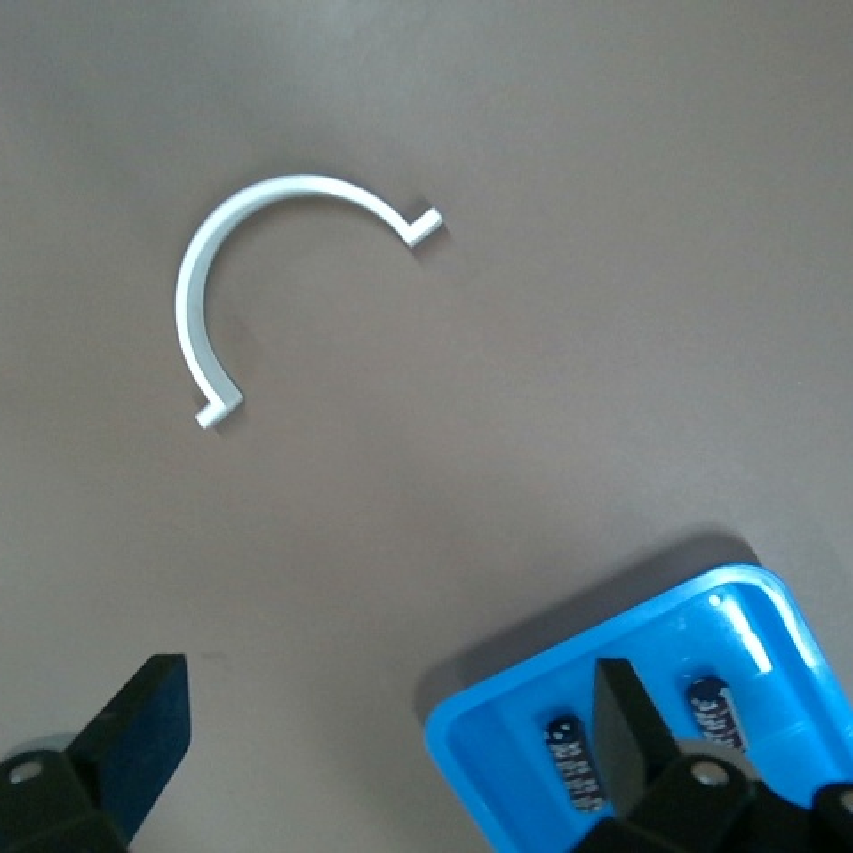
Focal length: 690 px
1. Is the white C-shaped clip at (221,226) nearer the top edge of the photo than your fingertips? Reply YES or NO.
YES.
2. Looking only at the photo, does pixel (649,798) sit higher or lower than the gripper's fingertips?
Pixel (649,798) is lower in the photo.
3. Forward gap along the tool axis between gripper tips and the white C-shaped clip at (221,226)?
26.7 cm from the fingertips.
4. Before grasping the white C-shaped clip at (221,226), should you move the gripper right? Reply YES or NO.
NO.
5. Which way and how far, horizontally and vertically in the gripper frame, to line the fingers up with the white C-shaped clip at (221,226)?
It's 11.9 cm left and 16.5 cm up in the gripper's frame.
